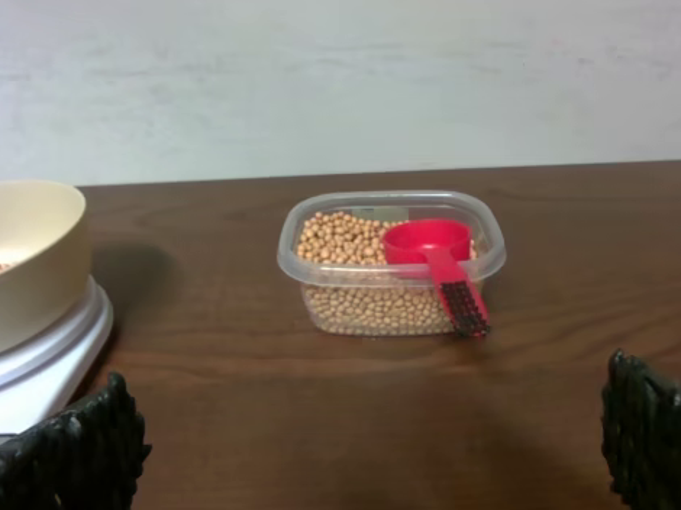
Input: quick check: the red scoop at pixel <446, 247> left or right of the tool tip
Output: Right
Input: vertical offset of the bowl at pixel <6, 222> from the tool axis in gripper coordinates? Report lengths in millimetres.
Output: Down by 66 mm
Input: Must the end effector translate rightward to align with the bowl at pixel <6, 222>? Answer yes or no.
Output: No
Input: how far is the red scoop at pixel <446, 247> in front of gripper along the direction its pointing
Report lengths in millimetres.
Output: ~215 mm
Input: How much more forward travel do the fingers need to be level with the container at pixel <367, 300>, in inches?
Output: ~8.1 in
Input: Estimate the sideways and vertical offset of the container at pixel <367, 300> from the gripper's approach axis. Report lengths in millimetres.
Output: Right by 5 mm and down by 97 mm
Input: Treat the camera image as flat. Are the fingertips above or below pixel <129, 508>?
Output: Above
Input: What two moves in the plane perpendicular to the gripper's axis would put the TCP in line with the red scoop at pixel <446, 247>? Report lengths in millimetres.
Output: Right by 58 mm and down by 60 mm
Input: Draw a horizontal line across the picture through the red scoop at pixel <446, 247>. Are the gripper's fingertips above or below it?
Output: Below
